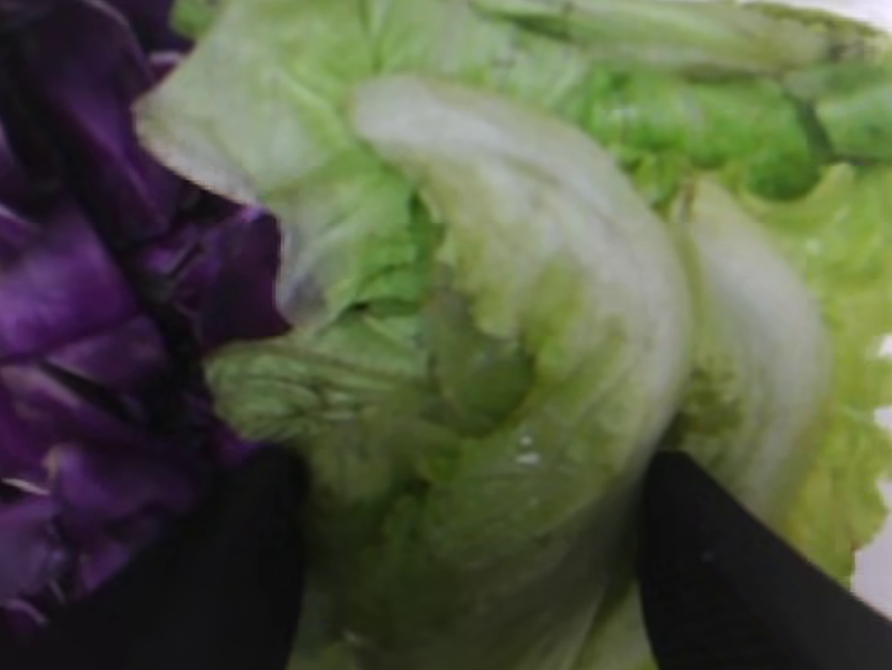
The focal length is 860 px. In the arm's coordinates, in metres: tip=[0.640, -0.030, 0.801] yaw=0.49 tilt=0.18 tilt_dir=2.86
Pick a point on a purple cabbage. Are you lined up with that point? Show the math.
Purple cabbage: pixel (73, 276)
Spot straight below the gripper: (471, 519)
Offset right in the picture ~ -0.053 m
Offset up in the picture ~ 0.033 m
Picture right, in the arm's axes = (cos(yaw), sin(yaw)) = (cos(0.49), sin(0.49)) = (0.882, 0.471)
Picture up, in the arm's axes = (-sin(yaw), cos(yaw)) = (-0.471, 0.882)
Move = offset right * picture right + offset up * picture up = -0.053 * (0.882, 0.471) + 0.033 * (-0.471, 0.882) = (-0.062, 0.004) m
New position = tip + move = (0.640, -0.030) + (-0.062, 0.004) = (0.578, -0.026) m
Distance to move = sqrt((-0.062)**2 + 0.004**2) = 0.062 m
Lined up (within 0.02 m)? 0.062 >= 0.02, so no
